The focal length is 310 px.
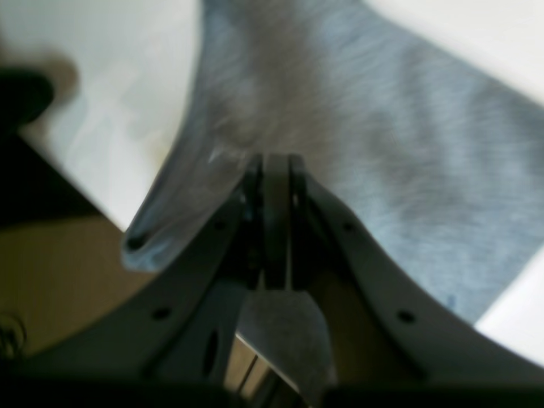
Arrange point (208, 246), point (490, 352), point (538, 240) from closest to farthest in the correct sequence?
1. point (490, 352)
2. point (208, 246)
3. point (538, 240)

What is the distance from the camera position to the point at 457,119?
0.628 ft

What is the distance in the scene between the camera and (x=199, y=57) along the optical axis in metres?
0.245

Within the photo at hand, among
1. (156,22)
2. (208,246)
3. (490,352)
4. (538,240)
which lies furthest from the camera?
(156,22)

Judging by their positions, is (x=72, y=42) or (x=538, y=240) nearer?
(x=538, y=240)

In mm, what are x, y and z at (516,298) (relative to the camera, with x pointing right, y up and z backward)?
(157, -61, -193)

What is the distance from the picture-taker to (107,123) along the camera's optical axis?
0.937 ft

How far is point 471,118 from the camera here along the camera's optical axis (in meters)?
0.189

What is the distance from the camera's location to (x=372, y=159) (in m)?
0.207

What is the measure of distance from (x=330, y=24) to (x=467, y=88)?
9.8 cm

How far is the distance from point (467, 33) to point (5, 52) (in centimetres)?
41.5

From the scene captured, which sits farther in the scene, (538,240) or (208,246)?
(538,240)

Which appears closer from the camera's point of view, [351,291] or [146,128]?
[351,291]

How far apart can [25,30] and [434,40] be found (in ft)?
1.205

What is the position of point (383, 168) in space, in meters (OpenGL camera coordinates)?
(0.075, 0.024, -0.206)

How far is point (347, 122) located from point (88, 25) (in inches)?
9.74

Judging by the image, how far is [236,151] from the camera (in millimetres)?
219

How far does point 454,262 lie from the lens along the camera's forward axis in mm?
201

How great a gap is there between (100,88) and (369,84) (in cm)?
23.4

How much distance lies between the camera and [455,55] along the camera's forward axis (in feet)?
0.616

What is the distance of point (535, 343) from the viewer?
0.630 feet

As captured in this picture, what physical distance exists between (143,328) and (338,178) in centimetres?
17.6

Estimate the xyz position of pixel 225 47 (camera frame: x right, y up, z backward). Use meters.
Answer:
(-0.035, 0.118, -0.237)
